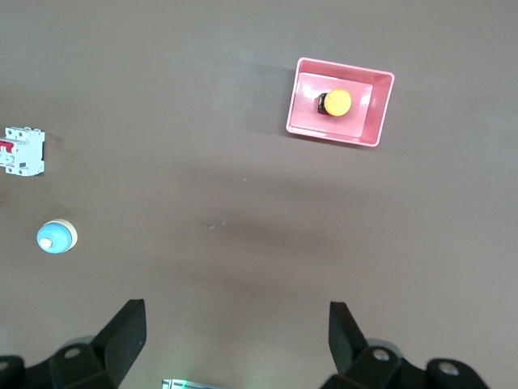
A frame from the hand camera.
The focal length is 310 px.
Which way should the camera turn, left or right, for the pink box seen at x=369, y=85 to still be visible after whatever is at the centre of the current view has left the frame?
Right
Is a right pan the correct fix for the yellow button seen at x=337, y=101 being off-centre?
Yes
